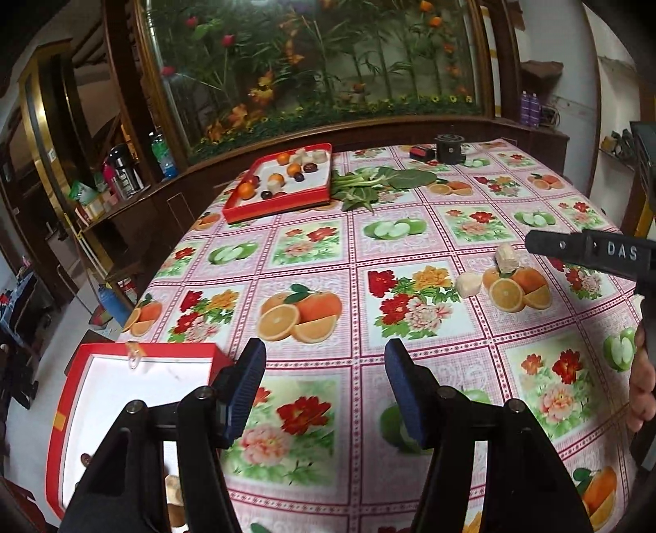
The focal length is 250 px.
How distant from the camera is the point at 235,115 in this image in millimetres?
1044

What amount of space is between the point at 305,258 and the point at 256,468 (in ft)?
0.786

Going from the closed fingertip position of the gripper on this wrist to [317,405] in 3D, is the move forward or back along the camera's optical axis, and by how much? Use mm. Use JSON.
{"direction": "forward", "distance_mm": 47}

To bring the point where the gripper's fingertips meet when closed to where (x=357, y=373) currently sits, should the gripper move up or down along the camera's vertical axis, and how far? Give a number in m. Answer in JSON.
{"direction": "down", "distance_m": 0.042}

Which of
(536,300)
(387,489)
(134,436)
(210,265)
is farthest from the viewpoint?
(210,265)

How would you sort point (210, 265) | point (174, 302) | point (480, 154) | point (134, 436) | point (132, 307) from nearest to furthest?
1. point (134, 436)
2. point (174, 302)
3. point (210, 265)
4. point (480, 154)
5. point (132, 307)

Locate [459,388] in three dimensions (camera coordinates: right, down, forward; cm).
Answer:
(10.3, 8.4, 16.1)

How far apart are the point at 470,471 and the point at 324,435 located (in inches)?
5.47

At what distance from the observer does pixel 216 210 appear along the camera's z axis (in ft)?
1.597

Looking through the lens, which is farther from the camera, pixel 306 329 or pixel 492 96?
pixel 492 96

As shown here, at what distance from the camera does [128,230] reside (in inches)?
47.94

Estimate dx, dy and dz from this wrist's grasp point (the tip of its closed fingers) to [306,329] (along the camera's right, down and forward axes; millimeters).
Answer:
(-18, 13, 105)

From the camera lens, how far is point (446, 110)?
1.014m

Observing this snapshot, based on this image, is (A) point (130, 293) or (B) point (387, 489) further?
(A) point (130, 293)

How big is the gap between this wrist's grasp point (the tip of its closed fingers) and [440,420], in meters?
0.076

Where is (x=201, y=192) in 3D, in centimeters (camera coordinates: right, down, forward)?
(-70.0, -48.8, 125.9)

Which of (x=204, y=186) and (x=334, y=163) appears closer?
(x=334, y=163)

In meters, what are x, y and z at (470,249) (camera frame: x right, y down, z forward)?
(0.173, -0.033, 0.265)

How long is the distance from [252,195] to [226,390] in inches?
18.61

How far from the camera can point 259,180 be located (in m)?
0.551

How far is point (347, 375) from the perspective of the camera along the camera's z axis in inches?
7.57

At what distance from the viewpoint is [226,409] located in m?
0.071

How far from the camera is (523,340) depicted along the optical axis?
170mm

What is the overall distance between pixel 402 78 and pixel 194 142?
3.878 ft

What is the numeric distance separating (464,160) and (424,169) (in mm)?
121

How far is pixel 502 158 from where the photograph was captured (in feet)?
1.448

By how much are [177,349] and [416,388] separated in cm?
21.4
